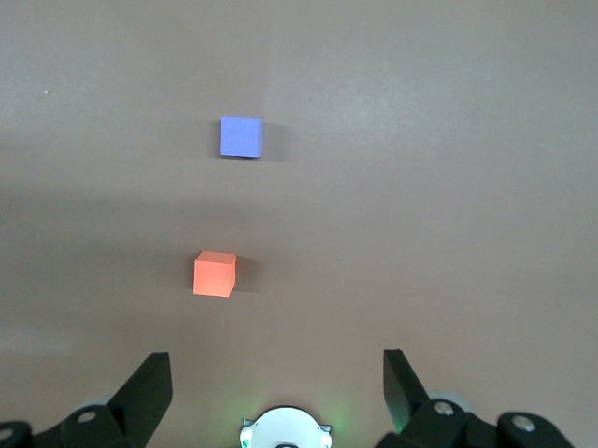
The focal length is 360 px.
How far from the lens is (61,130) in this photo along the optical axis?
24.41 inches

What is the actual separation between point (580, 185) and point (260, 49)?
2.007ft

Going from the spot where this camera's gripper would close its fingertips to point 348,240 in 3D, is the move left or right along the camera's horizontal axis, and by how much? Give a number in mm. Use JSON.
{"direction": "right", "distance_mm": 96}

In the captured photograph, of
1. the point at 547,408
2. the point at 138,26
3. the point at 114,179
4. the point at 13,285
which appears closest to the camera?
the point at 138,26

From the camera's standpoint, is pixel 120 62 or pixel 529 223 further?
pixel 529 223

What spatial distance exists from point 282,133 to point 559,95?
0.475 m

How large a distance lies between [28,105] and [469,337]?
90.9 cm

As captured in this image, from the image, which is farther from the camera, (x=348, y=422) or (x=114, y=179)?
(x=348, y=422)

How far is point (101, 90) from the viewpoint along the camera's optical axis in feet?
1.988

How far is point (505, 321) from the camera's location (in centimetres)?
70.0

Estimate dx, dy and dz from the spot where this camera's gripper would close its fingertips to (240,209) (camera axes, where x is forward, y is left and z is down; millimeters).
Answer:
(488, 98, -88)

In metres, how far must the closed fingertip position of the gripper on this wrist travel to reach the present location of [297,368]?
0.602

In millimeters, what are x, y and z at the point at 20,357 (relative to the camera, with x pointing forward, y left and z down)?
(714, 560, 263)

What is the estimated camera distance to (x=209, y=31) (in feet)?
1.925

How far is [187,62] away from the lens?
1.959 ft

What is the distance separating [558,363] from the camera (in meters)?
0.721

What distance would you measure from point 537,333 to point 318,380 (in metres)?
0.444

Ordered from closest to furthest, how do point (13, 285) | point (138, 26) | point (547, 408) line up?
point (138, 26)
point (13, 285)
point (547, 408)

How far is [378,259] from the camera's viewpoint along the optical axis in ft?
2.206

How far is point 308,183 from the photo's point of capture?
642mm

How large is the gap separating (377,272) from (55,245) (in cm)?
60.2

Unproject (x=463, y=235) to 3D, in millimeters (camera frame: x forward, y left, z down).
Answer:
(663, -299, 19)

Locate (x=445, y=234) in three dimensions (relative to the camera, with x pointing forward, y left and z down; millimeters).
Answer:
(662, -264, 17)

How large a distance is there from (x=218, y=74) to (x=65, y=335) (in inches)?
22.84

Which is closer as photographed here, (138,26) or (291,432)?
(138,26)

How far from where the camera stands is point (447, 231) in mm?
661

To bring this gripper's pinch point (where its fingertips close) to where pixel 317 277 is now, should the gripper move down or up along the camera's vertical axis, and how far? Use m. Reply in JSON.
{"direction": "down", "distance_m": 0.038}
